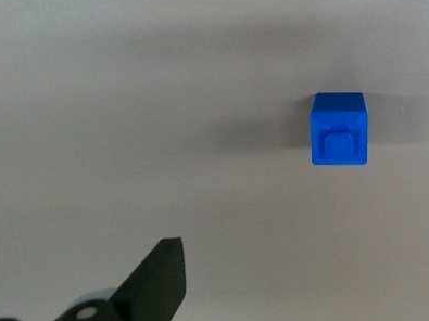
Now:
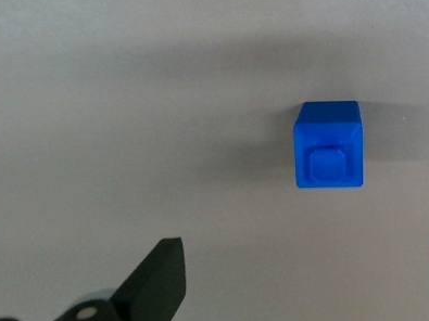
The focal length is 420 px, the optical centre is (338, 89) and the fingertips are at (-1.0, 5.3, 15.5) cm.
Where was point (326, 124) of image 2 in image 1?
[337, 112]
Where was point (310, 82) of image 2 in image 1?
[321, 75]
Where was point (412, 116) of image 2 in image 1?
[408, 106]
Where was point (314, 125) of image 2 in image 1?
[327, 113]
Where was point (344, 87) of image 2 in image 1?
[351, 79]
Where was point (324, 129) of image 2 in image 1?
[335, 117]
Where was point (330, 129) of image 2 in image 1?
[340, 116]
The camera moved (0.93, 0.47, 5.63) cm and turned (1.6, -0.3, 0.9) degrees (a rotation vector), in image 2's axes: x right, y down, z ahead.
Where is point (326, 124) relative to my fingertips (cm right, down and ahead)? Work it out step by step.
Same point in image 1: (337, 112)
Lens distortion: small
With the camera's turn undone = (337, 112) rotated by (-1.6, 0.3, -0.9) degrees = (340, 124)
Parallax in x = 340 - 326 = 14 px
Pixels from centre = 340 - 338 = 2 px
Depth = (focal length * move right - pixels from centre * move ahead) / parallax = (420 * 0.93 - 2 * 5.63) / 14 = (390.6 - 11.26) / 14 = 379.34 / 14 = 27.1 cm
Right of the camera = (x - centre x) * depth / focal length = (326 - 338) * 27.1 / 420 = -0.8 cm
Down from the camera = (y - centre y) * depth / focal length = (124 - 89) * 27.1 / 420 = 2.3 cm
Offset = (right, down, depth) - fingertips = (-0.8, 2.3, 27.1) - (-1.0, 5.3, 15.5) = (0.2, -3.0, 11.6) cm
Is that point where the fingertips would close? no
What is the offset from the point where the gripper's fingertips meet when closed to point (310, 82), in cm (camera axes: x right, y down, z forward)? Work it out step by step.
Same point in image 1: (321, 75)
Lens distortion: small, but the point shifts too little to triangulate reliably
Depth by eye: about 33.6 cm
Right of the camera = (x - centre x) * depth / focal length = (310 - 338) * 33.6 / 420 = -2.2 cm
Down from the camera = (y - centre y) * depth / focal length = (82 - 89) * 33.6 / 420 = -0.6 cm
Offset = (right, down, depth) - fingertips = (-2.2, -0.6, 33.6) - (-1.0, 5.3, 15.5) = (-1.2, -5.9, 18.1) cm
Is that point where the fingertips would close? no
